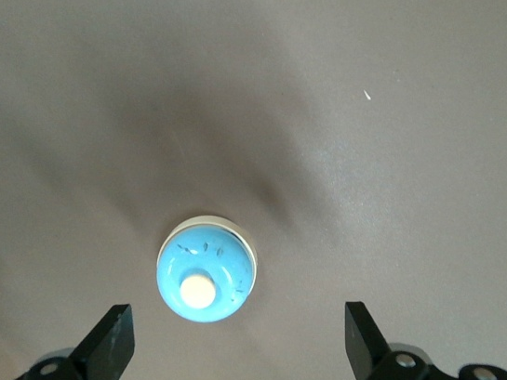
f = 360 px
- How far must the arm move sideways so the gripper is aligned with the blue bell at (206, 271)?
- For the fingers to line up with the blue bell at (206, 271), the hand should shift 0.8 inches left.
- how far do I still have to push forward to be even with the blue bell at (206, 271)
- The approach depth from the fingertips to the blue bell at (206, 271) is about 1.4 inches.
